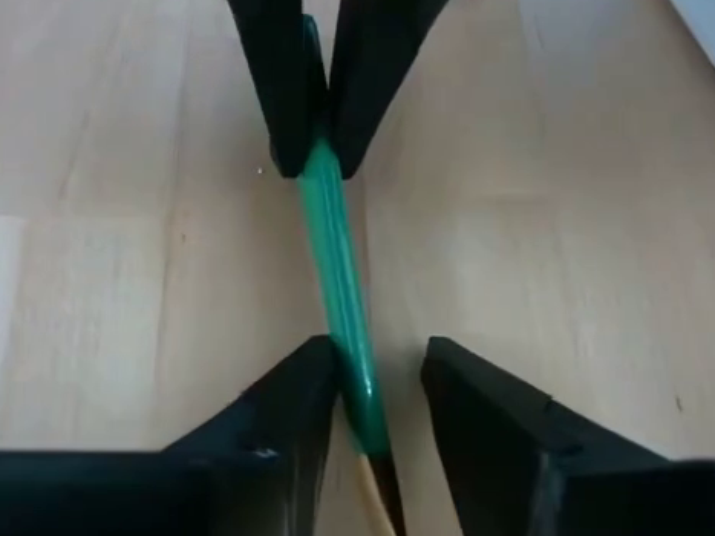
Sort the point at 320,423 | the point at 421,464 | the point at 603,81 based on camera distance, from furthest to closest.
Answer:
the point at 603,81 > the point at 421,464 > the point at 320,423

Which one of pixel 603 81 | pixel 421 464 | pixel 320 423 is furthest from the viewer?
pixel 603 81

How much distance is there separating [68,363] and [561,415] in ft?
0.286

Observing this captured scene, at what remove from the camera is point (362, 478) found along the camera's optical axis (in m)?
0.081

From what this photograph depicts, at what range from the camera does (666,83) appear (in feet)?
0.392

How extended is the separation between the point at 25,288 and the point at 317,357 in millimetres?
62

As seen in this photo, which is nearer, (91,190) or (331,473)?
(331,473)

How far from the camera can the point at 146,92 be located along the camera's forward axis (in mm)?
110

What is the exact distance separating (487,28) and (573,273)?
62mm

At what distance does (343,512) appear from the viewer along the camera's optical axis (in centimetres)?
8.4

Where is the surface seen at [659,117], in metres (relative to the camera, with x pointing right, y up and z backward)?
(0.069, 0.035, -0.117)

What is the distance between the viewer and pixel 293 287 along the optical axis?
10.0 centimetres

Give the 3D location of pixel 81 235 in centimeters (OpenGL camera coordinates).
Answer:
(-5.7, 0.7, -10.0)

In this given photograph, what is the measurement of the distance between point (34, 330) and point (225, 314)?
3.8 cm

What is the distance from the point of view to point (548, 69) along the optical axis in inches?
4.66

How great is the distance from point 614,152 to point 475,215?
36mm

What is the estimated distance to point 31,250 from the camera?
0.098 meters

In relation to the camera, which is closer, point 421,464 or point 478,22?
point 421,464

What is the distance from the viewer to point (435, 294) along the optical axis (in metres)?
0.101

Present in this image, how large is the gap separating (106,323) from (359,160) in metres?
0.062

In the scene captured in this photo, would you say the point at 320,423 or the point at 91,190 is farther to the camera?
the point at 91,190

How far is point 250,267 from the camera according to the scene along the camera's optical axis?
3.95 inches

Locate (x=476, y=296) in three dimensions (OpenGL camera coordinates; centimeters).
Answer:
(2.4, -0.6, -10.2)
